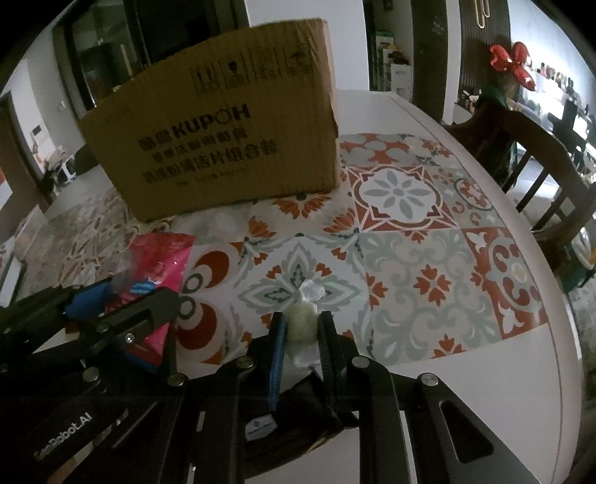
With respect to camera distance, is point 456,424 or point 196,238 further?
point 196,238

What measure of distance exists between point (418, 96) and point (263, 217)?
11.132ft

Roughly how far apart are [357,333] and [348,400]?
61 millimetres

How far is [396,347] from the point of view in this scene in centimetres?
11.6

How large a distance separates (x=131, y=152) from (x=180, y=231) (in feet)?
0.307

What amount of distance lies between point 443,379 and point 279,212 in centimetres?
17.7

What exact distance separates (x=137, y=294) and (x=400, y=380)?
0.418 ft

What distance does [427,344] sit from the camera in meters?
0.113

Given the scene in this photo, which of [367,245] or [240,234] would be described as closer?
[367,245]

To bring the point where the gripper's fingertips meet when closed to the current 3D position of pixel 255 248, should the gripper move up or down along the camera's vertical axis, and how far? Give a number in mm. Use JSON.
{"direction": "up", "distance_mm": 42}

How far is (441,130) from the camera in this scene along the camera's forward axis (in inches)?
10.66

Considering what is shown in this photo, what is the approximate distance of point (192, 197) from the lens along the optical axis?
0.659 ft

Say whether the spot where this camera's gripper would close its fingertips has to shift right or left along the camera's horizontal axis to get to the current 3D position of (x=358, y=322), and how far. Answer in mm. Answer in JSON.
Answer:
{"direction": "right", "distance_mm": 32}

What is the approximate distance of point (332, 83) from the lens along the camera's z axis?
4.98 inches

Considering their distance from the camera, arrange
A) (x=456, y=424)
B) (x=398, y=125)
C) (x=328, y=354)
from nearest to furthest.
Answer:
(x=456, y=424), (x=328, y=354), (x=398, y=125)

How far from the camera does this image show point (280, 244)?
17.4 centimetres

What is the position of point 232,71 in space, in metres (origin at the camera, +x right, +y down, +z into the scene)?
(-0.046, -0.122, 0.110)

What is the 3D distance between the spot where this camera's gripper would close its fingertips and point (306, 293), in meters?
0.016

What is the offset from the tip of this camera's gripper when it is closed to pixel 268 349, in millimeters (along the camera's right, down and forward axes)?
(-14, 1, -43)

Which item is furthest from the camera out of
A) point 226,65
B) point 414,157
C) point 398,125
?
point 398,125

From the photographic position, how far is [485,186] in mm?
187

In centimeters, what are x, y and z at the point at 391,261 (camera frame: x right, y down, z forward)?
(6.2, 0.4, 15.1)

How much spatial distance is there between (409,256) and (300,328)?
0.094 metres

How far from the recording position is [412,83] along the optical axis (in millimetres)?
2270

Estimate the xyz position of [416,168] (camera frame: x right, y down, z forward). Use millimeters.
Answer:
(126, -96, 216)

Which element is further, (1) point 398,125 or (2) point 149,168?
(1) point 398,125

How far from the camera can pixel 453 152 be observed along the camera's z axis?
233mm
